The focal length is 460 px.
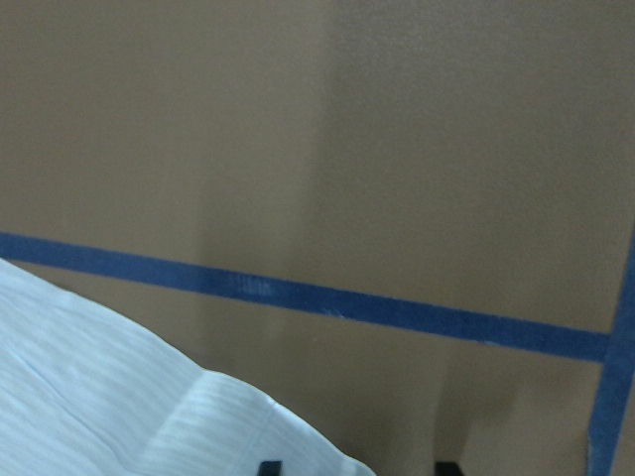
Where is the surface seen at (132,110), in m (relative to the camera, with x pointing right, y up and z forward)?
(-0.065, 0.044, 0.161)

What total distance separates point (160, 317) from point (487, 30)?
0.15 metres

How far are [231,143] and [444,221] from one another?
77 millimetres

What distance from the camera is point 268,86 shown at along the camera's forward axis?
15.4cm

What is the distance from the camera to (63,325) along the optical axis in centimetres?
17.2

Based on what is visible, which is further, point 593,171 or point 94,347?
point 94,347

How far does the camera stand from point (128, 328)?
0.554 ft

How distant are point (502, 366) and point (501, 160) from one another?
6.8 centimetres

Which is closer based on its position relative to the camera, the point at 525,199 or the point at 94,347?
the point at 525,199

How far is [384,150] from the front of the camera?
151 mm

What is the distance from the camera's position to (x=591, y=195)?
145 mm

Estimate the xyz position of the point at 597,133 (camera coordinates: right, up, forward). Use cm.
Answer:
(8.7, 3.2, 14.3)

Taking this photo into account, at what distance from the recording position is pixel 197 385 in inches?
6.56

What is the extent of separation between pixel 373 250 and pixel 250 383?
0.07 m

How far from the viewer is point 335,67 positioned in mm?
151

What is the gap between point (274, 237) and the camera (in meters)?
0.16

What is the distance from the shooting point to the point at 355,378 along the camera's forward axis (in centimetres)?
16.0

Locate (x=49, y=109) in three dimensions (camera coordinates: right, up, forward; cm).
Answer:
(-9.7, 4.6, 16.5)

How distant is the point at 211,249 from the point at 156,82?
0.06 m

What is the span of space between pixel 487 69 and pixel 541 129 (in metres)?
0.03

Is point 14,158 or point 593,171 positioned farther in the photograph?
point 14,158
